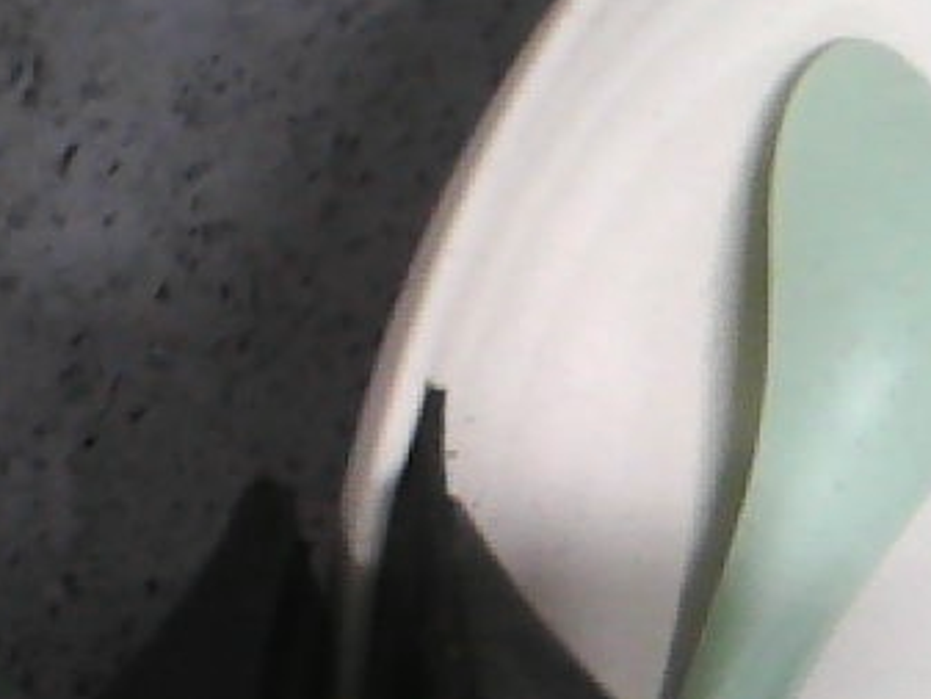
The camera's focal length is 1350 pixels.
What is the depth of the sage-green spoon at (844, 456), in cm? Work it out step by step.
Physical size ~ 8.3 cm
Opposite edges: (803, 677), (916, 71)
Apparent size = sqrt((916 - 803)**2 + (677 - 71)**2) = 616 px
Distance = focal length * physical size / apparent size = 1350 * 8.3 / 616 = 18.2 cm
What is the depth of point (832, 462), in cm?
18.0
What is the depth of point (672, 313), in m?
0.169
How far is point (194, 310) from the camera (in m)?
0.167
